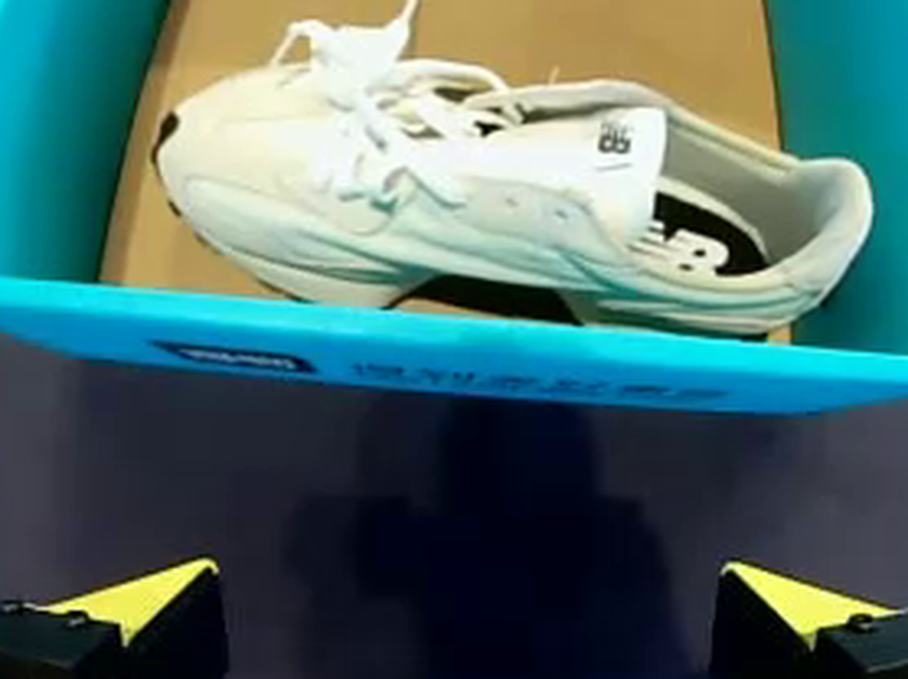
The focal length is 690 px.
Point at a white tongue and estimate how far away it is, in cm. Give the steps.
Pixel: (605, 158)
Edges: (488, 174), (658, 174)
Apparent span = 658 - 488 = 170 px
Actual span ~ 5.5 cm
Depth = focal length * actual span / apparent span = 690 * 5.5 / 170 = 22.3 cm
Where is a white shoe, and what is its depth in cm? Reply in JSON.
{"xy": [351, 174], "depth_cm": 23.5}
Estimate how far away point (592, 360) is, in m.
0.188
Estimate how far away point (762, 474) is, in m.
0.322
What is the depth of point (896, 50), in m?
0.245
